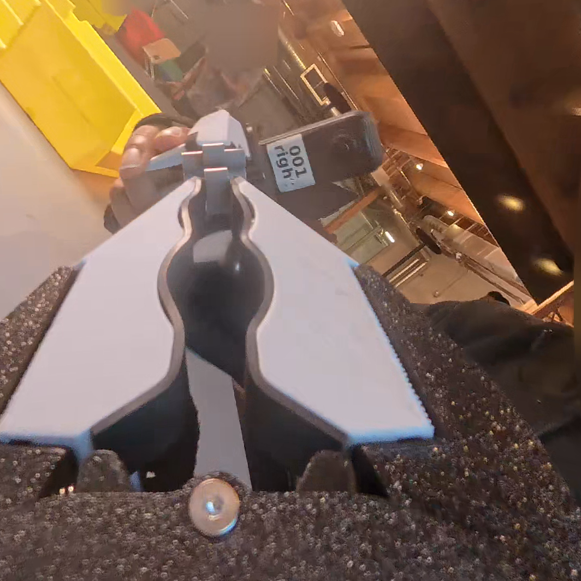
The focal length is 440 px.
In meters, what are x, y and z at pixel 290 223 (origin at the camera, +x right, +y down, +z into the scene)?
(-0.001, -0.018, 0.110)

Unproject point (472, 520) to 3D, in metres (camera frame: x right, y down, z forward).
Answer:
(0.021, 0.027, 0.064)

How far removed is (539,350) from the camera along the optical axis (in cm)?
40.8

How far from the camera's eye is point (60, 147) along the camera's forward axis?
436 millimetres

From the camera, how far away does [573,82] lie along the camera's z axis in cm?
378.9

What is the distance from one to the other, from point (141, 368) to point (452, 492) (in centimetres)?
4.8

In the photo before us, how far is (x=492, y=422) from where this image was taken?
75 mm

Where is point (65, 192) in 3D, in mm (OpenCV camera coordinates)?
(-225, -100, 398)

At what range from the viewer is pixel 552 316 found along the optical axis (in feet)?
16.916

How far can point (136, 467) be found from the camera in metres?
0.076

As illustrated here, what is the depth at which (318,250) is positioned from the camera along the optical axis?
4.06 inches

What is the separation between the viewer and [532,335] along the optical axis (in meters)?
0.419

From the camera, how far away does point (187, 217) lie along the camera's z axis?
0.110 metres
